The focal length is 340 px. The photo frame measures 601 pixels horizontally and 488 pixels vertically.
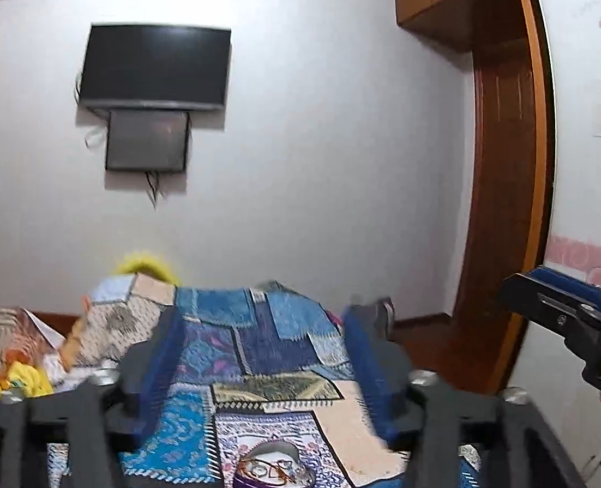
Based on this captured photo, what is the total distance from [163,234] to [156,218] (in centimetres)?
8.9

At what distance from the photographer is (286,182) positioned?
1744 millimetres

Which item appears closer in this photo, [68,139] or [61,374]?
[61,374]

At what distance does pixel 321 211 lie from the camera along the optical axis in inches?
72.90

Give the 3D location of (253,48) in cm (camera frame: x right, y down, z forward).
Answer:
(-22.6, -101.8, 153.0)

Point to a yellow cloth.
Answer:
(8, 384)

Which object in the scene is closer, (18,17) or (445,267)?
(18,17)

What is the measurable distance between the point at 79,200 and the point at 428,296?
2301 mm

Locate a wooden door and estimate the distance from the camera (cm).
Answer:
[504,231], 186.2 cm

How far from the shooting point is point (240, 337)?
0.90m

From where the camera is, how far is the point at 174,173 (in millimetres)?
1520

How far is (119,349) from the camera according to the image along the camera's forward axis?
0.66 meters

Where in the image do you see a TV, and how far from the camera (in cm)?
(155, 65), 131.2 cm

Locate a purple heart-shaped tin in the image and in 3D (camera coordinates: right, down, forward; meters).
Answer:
[274, 475], at (-0.025, 0.297, 0.355)

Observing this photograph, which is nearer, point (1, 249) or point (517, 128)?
point (1, 249)

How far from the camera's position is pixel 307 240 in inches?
73.15

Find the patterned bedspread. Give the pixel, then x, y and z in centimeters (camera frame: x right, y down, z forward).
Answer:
(248, 351), at (-13.0, 28.0, 83.3)

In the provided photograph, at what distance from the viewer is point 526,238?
1695 mm

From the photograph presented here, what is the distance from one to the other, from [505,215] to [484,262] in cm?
35.5

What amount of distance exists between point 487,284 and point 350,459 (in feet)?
6.43

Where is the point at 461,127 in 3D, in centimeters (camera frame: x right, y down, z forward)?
(118.0, -81.3, 212.5)

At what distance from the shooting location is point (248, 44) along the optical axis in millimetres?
1516
